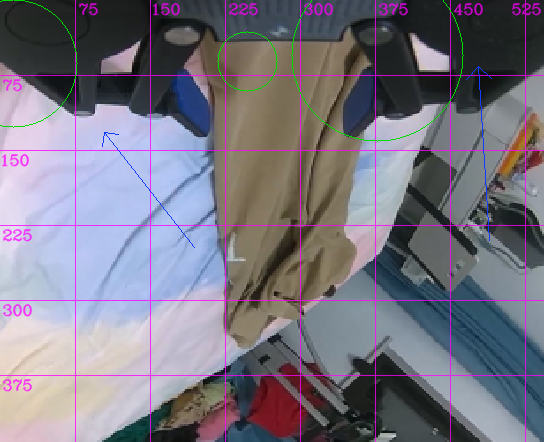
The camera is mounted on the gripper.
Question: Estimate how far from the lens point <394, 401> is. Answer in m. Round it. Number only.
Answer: 1.6

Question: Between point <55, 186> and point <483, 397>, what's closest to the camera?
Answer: point <55, 186>

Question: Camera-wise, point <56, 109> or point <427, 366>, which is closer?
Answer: point <56, 109>

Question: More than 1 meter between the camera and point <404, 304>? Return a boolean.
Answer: True

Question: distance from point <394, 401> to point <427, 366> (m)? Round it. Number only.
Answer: 0.3

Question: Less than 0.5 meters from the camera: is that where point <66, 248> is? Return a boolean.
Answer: True

